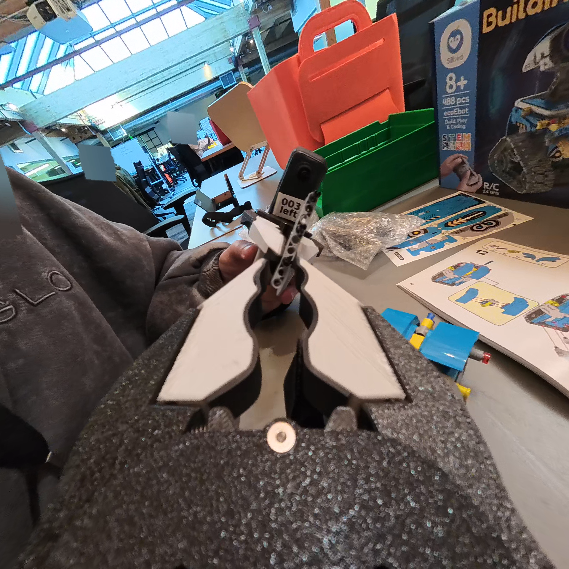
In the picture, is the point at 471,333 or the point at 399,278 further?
the point at 399,278

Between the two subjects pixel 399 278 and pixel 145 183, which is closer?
pixel 399 278

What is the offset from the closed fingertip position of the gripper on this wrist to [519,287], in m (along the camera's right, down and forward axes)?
(0.218, 0.017, 0.068)

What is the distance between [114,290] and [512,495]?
1.374 ft

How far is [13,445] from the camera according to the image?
0.517 ft

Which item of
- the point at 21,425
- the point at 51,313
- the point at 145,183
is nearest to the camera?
the point at 21,425

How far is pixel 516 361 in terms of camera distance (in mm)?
186

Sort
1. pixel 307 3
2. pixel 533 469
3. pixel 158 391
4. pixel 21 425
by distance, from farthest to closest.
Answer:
pixel 307 3, pixel 21 425, pixel 533 469, pixel 158 391

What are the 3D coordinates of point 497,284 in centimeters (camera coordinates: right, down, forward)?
(20.8, 0.0, 23.3)

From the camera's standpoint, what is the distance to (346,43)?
1.594 ft

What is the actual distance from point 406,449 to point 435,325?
22.1cm

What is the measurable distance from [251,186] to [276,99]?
0.426 m

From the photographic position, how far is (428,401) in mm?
62

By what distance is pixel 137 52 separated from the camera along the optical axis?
15.341ft

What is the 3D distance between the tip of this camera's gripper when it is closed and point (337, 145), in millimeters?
532

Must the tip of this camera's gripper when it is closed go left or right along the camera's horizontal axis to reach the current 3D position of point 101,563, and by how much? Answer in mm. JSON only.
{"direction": "left", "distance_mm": 27}

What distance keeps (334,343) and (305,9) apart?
23.333 feet

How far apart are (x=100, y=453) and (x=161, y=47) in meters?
7.069

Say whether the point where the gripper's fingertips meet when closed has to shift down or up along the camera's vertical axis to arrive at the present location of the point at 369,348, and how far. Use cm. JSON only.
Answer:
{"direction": "down", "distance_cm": 3.6}

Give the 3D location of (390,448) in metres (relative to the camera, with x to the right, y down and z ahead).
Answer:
(0.022, 0.034, 0.049)

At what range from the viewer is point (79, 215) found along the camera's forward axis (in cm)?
31.0

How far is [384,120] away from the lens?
1.915 ft

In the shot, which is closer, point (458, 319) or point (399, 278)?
point (458, 319)

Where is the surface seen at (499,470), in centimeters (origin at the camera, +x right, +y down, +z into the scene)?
(13.1, 11.4, 14.6)

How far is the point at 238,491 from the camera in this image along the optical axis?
44 millimetres

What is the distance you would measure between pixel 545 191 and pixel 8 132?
25.686 feet

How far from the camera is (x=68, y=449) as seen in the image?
192 millimetres
